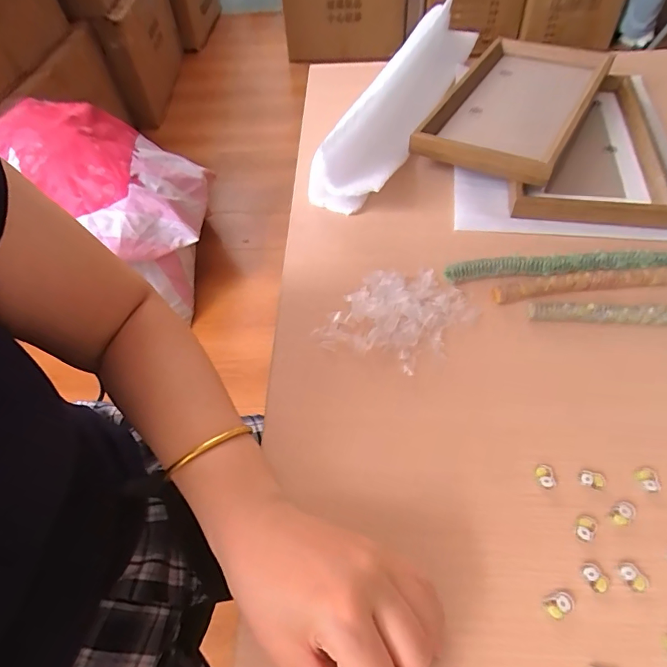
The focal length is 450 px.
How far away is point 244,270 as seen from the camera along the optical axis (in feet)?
4.991

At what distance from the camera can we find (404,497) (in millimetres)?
298

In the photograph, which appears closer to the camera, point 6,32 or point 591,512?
point 591,512

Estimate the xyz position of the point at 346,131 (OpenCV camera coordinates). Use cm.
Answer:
(1.3, -20.4, 46.2)

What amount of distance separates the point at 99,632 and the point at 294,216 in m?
0.398

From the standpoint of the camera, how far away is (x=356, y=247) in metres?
0.457

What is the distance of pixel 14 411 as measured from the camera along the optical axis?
0.754 ft

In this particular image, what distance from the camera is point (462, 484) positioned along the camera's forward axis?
0.992ft

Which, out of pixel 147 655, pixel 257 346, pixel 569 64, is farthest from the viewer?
pixel 257 346

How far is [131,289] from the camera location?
34.5 centimetres

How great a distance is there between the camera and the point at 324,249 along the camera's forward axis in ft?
1.481

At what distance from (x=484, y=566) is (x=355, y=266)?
0.274 meters

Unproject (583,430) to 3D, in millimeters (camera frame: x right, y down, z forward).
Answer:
(176, 68, 319)

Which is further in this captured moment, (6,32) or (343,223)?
(6,32)

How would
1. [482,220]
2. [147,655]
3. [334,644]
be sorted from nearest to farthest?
[334,644]
[147,655]
[482,220]

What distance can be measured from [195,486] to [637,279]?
1.274 feet

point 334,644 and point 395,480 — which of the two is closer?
point 334,644

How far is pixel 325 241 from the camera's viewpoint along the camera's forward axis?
459 millimetres

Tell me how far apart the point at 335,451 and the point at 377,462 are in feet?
0.103

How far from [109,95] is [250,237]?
0.916 m

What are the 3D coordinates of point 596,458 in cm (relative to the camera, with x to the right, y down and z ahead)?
(17.9, 8.5, 30.7)

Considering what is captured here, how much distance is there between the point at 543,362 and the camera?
35.2cm

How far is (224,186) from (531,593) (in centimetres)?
163.4
